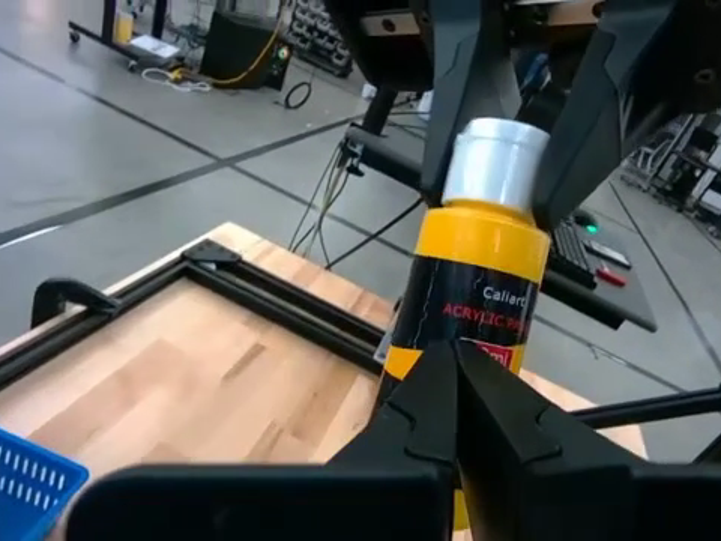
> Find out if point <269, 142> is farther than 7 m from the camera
no
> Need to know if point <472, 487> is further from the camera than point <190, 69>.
no
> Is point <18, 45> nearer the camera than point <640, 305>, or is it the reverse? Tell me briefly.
Looks like point <640, 305>.
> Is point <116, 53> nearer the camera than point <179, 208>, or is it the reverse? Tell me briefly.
point <179, 208>
